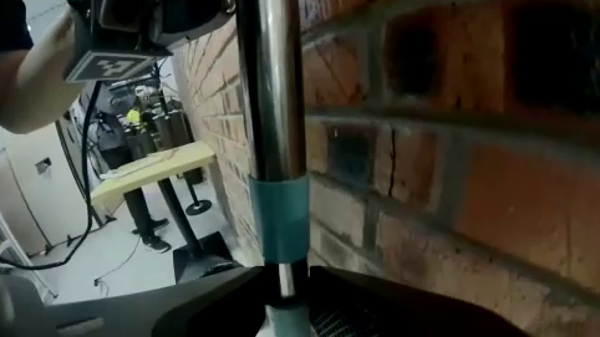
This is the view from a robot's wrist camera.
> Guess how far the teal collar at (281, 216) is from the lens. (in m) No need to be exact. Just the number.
0.09
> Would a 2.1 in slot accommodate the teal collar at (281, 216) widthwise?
yes
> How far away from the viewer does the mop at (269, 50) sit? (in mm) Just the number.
64
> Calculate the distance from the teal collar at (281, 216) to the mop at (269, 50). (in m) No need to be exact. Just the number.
0.07
